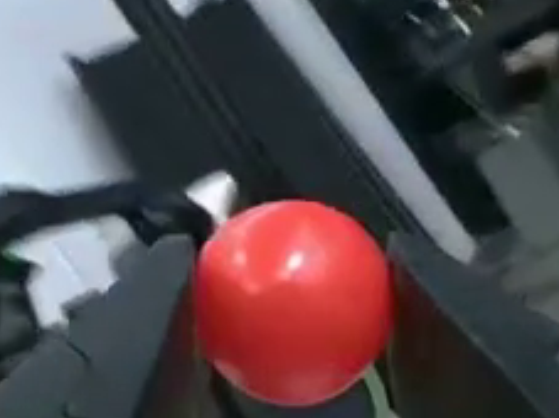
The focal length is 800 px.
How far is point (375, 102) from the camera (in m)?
3.90
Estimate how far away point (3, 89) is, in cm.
329.8
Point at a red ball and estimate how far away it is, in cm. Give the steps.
Position in the image: (291, 293)
Opposite edges: (291, 202), (291, 404)
Size in the image = 404 - 202 = 202 px
Real size: about 2.5 cm
Depth = focal length * real size / size in the image = 800 * 2.5 / 202 = 9.9 cm
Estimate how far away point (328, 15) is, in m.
4.00
